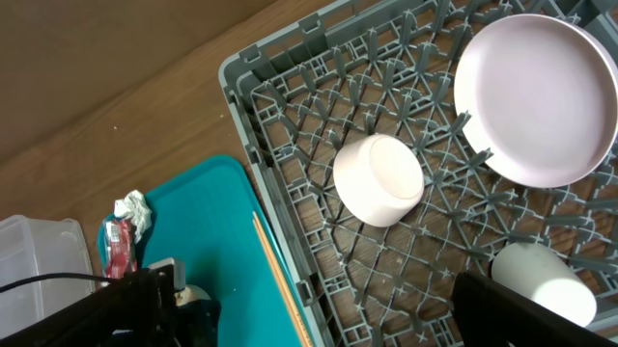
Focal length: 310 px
Input: To approach the plate at x=537, y=71, should a gripper at the image's centre head right or left in the picture? Answer in JSON.
Output: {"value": "right"}
Input: Which side of the white cup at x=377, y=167 do I put my fingers on to slide it farther from the gripper, left or right, in the camera view? Answer in JSON.
Output: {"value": "left"}
